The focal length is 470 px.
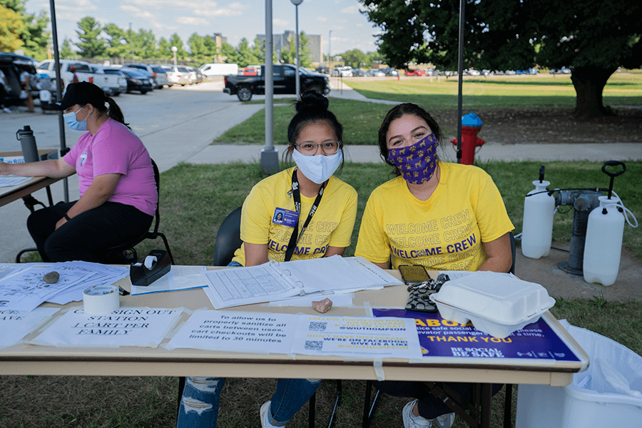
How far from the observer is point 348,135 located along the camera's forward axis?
11062 mm

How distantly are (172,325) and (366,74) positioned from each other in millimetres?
72732

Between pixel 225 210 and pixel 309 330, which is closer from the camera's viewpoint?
pixel 309 330

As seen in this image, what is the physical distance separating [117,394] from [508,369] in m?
2.21

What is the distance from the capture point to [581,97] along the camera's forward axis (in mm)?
14641

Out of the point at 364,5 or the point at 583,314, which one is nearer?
the point at 583,314

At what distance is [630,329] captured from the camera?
3119mm

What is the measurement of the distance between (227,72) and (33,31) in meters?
22.4

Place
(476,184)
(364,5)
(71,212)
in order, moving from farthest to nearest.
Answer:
(364,5) > (71,212) > (476,184)

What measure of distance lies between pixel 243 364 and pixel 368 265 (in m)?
0.88

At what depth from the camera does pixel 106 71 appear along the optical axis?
24.3 meters

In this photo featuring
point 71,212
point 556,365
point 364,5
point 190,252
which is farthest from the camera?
point 364,5

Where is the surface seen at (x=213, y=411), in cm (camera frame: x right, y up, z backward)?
(-41, -75, -180)

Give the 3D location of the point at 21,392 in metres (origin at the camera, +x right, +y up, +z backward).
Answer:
(-1.66, -0.99, -2.64)

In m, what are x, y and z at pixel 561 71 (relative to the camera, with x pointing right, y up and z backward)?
(30.95, 18.29, -61.00)

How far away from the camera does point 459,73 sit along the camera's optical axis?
3.42m

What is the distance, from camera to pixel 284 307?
1610 millimetres

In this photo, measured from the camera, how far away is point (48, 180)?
360cm

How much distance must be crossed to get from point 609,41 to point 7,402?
46.4 ft

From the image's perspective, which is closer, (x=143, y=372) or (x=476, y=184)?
(x=143, y=372)

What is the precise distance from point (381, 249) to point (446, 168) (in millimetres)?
492

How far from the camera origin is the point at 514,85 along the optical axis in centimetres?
3600

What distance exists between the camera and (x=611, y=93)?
2494cm
